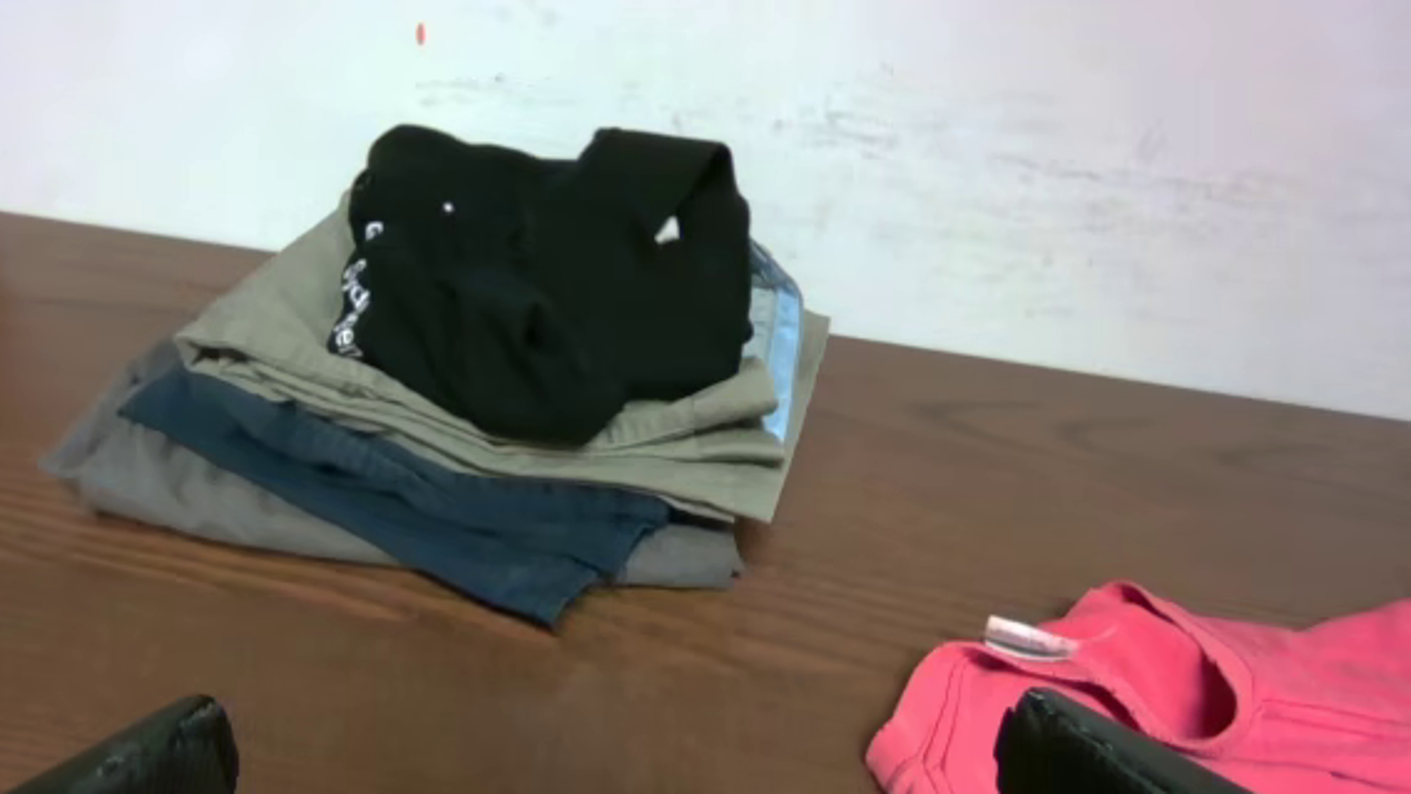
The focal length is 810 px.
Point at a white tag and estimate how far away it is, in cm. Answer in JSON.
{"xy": [1016, 638], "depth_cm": 32.4}
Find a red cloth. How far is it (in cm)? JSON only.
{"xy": [1275, 700], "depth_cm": 32.8}
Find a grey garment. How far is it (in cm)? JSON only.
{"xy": [143, 481], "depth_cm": 33.9}
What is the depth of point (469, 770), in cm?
26.8
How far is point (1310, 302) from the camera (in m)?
0.556
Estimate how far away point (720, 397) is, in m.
0.357
